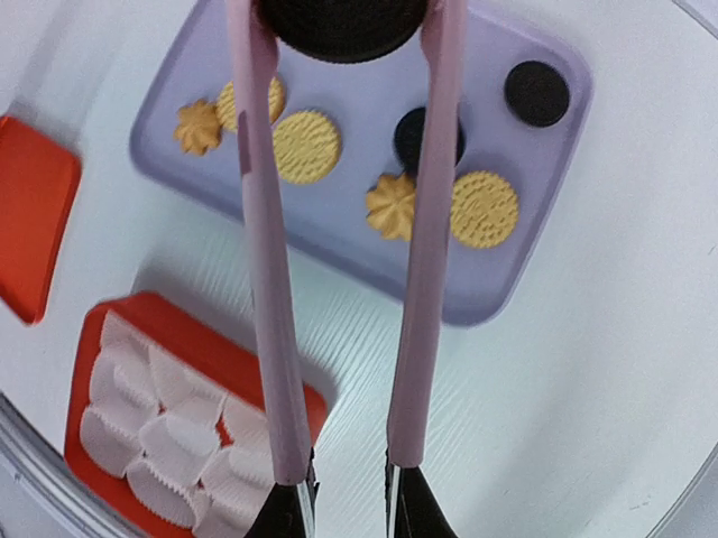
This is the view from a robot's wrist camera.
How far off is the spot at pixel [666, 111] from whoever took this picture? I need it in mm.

214 mm.

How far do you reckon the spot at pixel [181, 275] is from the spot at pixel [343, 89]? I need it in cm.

18.1 cm.

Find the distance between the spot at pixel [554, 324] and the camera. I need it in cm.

24.1 cm.

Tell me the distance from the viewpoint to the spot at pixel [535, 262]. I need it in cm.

24.0 cm.

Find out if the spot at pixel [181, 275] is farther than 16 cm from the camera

Yes.

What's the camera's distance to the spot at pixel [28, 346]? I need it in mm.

313 mm.

